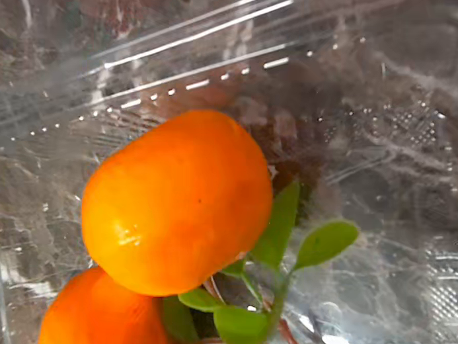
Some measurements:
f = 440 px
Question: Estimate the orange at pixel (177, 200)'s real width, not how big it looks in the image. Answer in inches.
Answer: 2.2 inches

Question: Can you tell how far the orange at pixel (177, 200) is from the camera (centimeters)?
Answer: 11.8 centimeters

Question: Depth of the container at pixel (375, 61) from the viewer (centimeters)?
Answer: 14.6 centimeters

